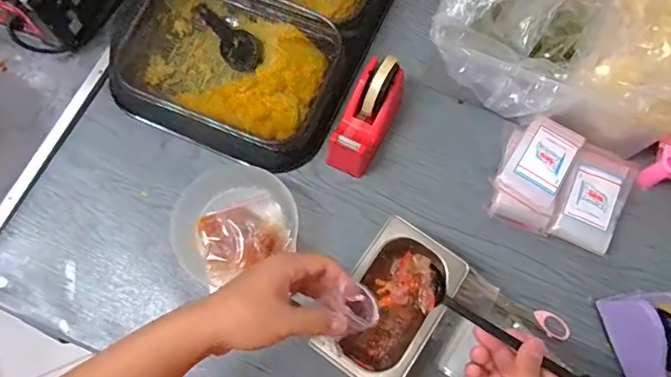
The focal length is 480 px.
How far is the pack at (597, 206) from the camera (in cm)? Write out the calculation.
Edge pixels: (611, 155), (575, 245)
True size ≈ 13.5 cm
Apparent size = √((611 − 575)² + (245 − 155)²) = 97 px
Depth = focal length × true size / apparent size = 480 × 13.5 / 97 = 66.8 cm
